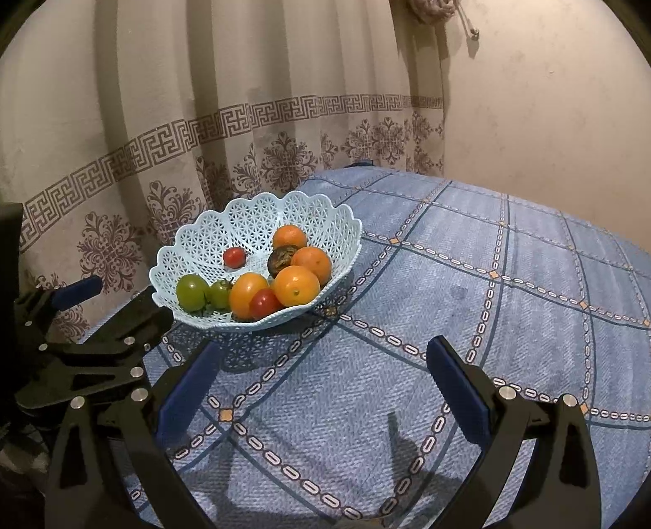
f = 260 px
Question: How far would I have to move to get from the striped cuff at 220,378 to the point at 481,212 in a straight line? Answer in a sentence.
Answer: There isn't a striped cuff in this view.

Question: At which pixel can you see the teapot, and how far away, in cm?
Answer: This photo doesn't show any teapot.

